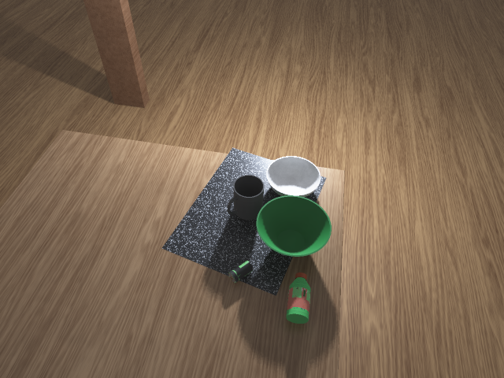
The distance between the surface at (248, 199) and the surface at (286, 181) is 22 cm.
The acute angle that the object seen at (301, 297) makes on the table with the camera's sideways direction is 81 deg.
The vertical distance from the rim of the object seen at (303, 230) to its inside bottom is 8 cm.
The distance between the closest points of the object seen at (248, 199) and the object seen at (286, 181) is 4 cm.
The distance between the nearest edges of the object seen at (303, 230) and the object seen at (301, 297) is 4 cm.
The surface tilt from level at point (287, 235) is 0 deg.
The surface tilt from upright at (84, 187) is 90 deg.
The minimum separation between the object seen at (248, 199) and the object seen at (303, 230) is 3 cm.
